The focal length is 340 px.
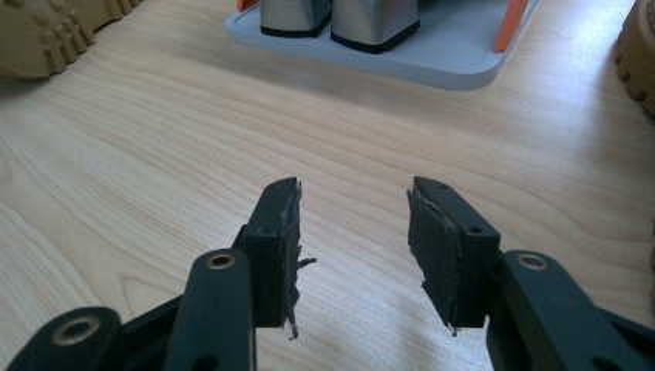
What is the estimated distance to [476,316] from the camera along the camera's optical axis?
0.076 metres

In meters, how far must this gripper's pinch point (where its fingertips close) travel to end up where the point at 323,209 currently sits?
0.059

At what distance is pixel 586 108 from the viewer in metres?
0.187

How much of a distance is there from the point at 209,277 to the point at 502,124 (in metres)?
0.183

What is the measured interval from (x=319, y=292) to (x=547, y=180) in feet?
0.399

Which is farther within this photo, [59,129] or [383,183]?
[59,129]

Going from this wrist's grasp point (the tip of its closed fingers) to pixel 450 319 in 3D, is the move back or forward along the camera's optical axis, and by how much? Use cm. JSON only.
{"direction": "back", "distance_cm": 3.5}

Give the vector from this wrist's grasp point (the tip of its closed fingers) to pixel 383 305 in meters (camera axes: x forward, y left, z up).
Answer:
(0.023, -0.014, -0.042)

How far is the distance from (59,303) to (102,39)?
1.026 feet

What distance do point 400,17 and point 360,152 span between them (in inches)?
4.29

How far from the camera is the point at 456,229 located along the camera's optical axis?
0.242 ft

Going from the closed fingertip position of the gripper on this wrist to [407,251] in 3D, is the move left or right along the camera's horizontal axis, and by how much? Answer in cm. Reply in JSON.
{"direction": "right", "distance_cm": 2.7}

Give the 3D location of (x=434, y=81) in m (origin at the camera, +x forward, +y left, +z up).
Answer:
(0.217, -0.070, 0.067)

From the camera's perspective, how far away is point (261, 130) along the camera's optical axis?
21.7 centimetres

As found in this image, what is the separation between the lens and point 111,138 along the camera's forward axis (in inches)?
9.34

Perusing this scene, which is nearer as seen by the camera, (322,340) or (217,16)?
(322,340)

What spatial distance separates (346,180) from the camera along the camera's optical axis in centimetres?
18.0

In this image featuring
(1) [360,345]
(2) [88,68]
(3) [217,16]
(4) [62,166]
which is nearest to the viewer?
(1) [360,345]

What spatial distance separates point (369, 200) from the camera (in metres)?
0.169

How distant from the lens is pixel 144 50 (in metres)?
0.324

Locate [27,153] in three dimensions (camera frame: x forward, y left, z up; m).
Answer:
(0.241, 0.217, 0.022)

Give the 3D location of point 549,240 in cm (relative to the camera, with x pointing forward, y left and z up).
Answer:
(14.2, -9.5, -2.4)

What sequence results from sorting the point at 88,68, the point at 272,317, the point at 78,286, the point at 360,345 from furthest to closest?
the point at 88,68 → the point at 78,286 → the point at 360,345 → the point at 272,317

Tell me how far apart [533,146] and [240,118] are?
0.178 meters

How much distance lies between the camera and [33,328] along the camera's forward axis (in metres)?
0.151

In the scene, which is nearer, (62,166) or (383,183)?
(383,183)
